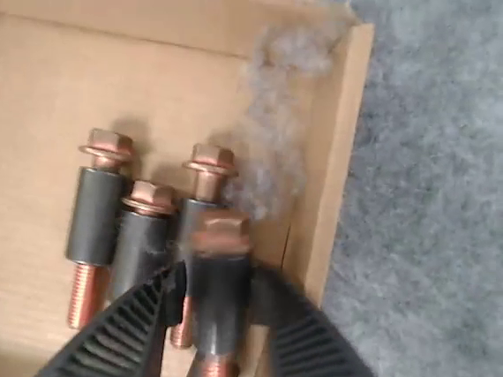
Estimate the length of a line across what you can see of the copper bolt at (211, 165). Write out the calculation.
Physical size: about 2.1 cm
Edges: (194, 196), (222, 147)
Size in the image = sqrt((222 - 194)^2 + (196 - 147)^2) = 56 px
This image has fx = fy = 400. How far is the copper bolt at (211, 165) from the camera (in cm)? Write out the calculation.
Distance from the camera = focal length * physical size / size in the image = 400 * 2.1 / 56 = 15.0 cm
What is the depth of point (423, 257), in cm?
15.3
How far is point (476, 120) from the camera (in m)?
0.153
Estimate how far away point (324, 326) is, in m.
0.098
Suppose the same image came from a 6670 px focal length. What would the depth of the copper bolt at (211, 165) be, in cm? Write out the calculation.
Distance from the camera = focal length * physical size / size in the image = 6670 * 2.1 / 56 = 250.1 cm
